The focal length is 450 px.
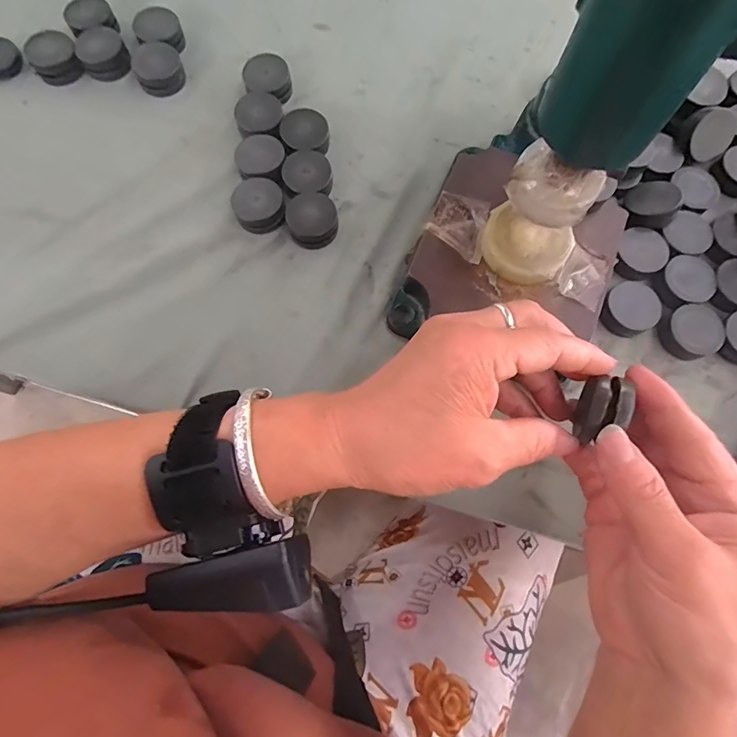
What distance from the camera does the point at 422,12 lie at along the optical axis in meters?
0.363

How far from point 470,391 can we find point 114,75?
352 millimetres

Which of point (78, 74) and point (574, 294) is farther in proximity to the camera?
point (78, 74)

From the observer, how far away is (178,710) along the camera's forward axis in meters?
0.183

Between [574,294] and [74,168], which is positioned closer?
[574,294]

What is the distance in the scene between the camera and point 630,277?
287 millimetres

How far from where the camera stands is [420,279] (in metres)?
0.264

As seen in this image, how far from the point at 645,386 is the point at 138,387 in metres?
0.276

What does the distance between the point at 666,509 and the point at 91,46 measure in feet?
1.483

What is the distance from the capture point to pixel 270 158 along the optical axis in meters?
0.304

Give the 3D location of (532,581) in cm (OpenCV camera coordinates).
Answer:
(11.8, 15.3, 32.7)

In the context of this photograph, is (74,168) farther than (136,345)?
Yes

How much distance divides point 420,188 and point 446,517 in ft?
0.806

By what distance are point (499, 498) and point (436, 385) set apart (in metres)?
0.123

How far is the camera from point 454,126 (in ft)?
1.075

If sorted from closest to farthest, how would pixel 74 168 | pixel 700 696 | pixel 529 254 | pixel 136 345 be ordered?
pixel 700 696, pixel 529 254, pixel 136 345, pixel 74 168

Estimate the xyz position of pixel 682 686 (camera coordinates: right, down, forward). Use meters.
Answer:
(0.119, 0.120, 0.171)

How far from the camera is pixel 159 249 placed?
0.296 meters

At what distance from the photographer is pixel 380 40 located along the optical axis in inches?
13.85

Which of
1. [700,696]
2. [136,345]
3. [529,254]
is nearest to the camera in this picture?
[700,696]

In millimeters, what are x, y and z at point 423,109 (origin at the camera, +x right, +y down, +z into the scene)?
(41, -189, 332)

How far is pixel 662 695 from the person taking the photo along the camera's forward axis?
17.8cm
